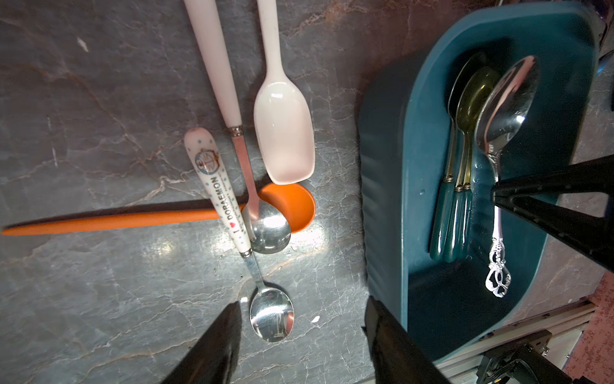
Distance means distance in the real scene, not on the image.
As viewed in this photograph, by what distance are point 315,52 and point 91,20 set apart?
0.12m

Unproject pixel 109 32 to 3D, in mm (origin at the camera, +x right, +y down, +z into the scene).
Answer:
(-99, -75, 109)

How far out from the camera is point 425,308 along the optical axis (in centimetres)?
23.1

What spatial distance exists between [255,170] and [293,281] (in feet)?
0.33

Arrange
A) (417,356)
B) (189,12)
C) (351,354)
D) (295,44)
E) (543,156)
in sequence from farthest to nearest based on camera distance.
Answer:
(351,354)
(543,156)
(295,44)
(189,12)
(417,356)

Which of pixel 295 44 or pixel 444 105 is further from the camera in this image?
pixel 444 105

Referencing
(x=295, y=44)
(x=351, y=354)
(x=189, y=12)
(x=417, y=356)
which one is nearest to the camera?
(x=417, y=356)

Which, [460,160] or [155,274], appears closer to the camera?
[155,274]

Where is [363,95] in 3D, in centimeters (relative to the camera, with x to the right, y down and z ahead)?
(4.5, -6.8, 16.5)

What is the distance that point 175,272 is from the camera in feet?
0.51

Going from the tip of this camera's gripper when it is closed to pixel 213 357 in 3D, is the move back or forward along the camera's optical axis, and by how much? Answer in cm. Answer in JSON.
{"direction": "back", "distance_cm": 2.8}

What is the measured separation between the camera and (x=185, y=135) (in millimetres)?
114

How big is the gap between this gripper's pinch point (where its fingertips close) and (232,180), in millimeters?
94

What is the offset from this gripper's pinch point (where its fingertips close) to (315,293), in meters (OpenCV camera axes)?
(0.010, 0.042, 0.111)

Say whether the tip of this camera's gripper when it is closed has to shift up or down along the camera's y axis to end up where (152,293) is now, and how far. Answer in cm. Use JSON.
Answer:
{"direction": "down", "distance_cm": 1.9}

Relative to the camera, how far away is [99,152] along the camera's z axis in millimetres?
121

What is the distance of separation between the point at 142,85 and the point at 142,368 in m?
0.19

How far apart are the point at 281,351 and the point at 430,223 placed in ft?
0.64

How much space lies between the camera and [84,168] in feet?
0.40

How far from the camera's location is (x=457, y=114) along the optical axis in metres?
0.18

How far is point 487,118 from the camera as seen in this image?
0.16 metres

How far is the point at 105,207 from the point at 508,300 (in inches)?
13.85

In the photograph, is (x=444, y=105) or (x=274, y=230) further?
(x=444, y=105)

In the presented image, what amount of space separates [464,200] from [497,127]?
8.3 cm

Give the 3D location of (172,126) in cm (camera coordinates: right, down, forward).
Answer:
(-7.9, -3.6, 12.9)

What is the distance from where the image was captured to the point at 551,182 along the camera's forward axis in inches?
6.03

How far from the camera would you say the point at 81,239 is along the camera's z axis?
0.427 ft
